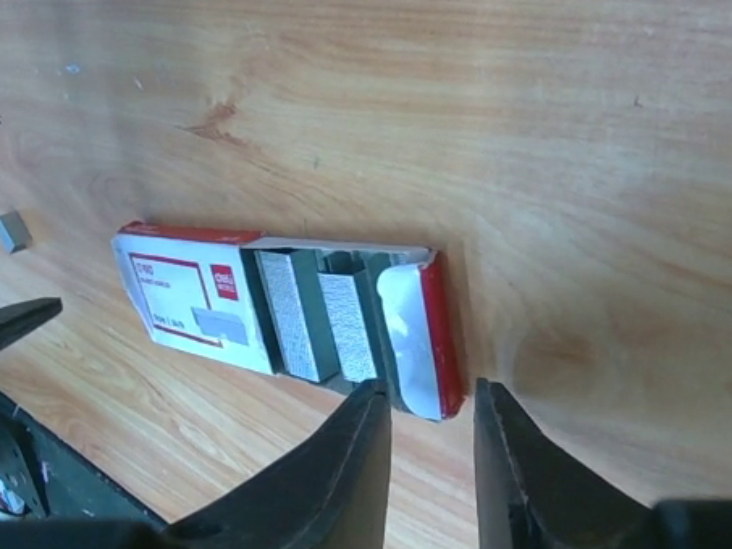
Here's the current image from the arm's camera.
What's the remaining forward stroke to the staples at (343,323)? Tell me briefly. Estimated 0.9 in.
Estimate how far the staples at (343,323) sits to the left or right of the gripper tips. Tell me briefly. Probably 0.6 in left.
